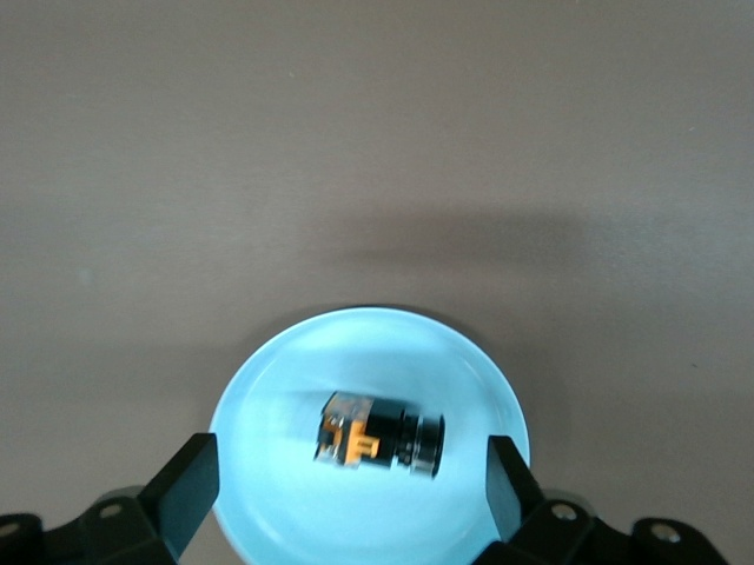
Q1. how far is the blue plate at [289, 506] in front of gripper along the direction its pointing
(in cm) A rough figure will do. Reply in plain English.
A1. Roughly 11 cm ahead of the tips.

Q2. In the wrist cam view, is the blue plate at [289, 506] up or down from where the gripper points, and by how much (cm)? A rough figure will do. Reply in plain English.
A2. It's 8 cm down.

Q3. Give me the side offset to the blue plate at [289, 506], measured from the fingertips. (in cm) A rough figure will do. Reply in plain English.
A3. Approximately 5 cm left.

